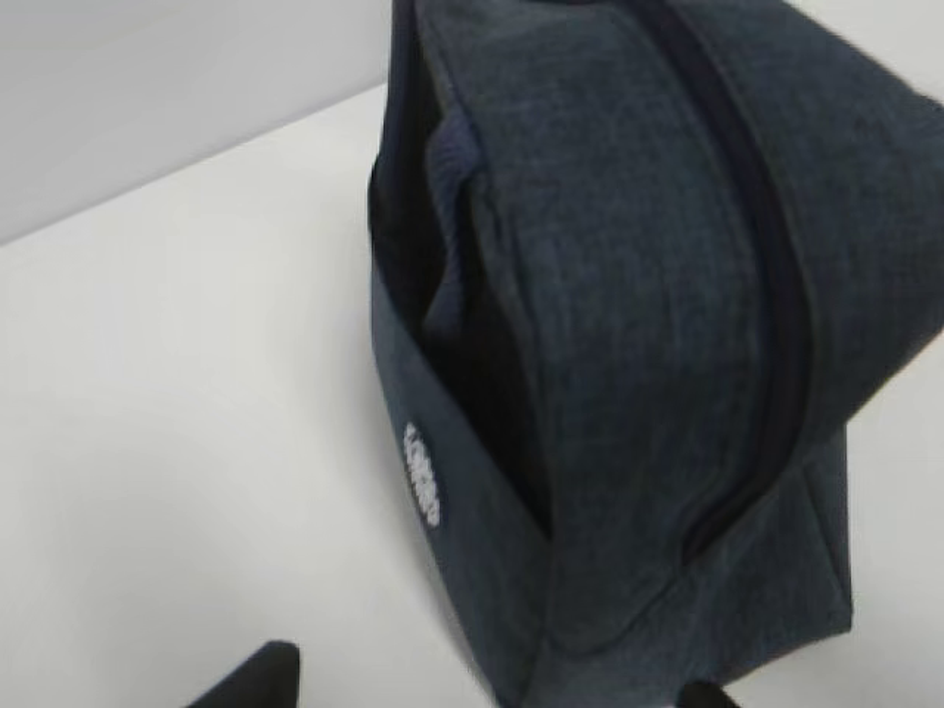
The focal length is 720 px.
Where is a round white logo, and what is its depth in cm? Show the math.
Location: (415, 449)
Endpoints: (408, 424), (434, 527)
Apparent size = sqrt((434 - 408)**2 + (527 - 424)**2) = 106 px
Physical size ~ 3.5 cm
Distance from the camera = focal length * physical size / apparent size = 720 * 3.5 / 106 = 23.8 cm
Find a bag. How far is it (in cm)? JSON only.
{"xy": [657, 214], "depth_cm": 14.0}
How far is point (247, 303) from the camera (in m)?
0.412
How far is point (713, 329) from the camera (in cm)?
13.8
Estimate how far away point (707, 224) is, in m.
0.141
